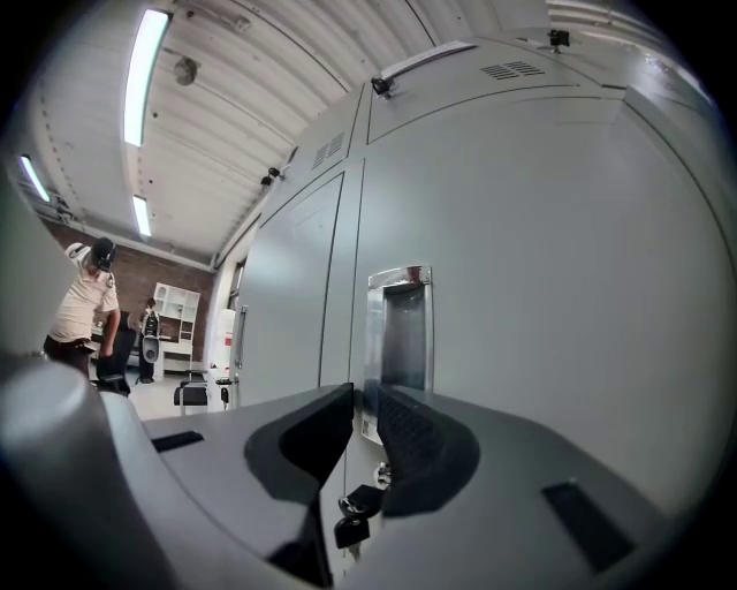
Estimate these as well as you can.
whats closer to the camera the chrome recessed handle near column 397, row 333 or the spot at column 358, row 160 The chrome recessed handle near column 397, row 333.
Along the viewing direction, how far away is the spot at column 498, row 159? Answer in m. 0.079m.
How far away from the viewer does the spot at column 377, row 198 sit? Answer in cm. 13.3cm.
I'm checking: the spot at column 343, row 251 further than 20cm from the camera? No.
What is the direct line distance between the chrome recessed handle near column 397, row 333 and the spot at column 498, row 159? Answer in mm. 133mm.
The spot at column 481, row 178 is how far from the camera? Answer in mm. 84mm.
